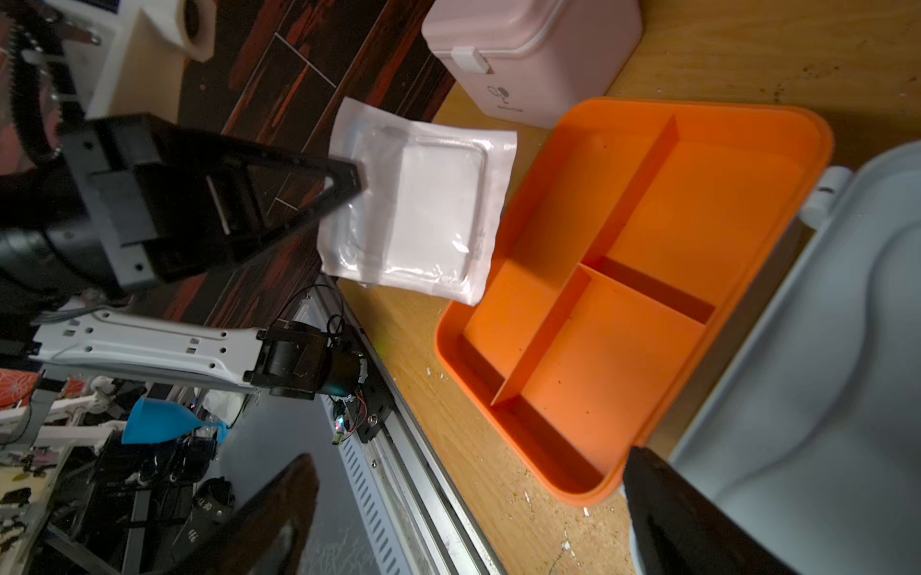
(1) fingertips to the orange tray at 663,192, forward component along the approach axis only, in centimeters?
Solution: 14.9 cm
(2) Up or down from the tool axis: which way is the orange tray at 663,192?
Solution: up
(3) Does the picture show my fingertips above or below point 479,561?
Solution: above
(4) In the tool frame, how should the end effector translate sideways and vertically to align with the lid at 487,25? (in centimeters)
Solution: right by 1.8 cm, then up by 16.2 cm
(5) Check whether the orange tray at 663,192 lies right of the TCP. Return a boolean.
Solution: true
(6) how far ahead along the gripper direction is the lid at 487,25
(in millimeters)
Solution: 338 mm
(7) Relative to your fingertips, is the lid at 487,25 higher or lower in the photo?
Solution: higher
